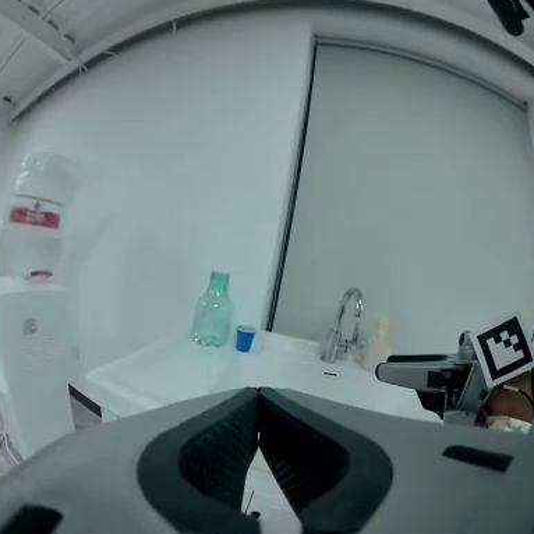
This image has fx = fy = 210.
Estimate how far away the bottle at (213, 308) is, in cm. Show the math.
Physical size ≈ 12.2 cm
Edges: (197, 306), (234, 312)
Size in pixels = √((234 − 197)² + (312 − 306)²) = 37 px
Distance from the camera = focal length × physical size ÷ size in pixels = 210 × 12.2 ÷ 37 = 69.2 cm
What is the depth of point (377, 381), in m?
0.567
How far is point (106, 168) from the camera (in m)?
0.985
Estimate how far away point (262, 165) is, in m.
0.773
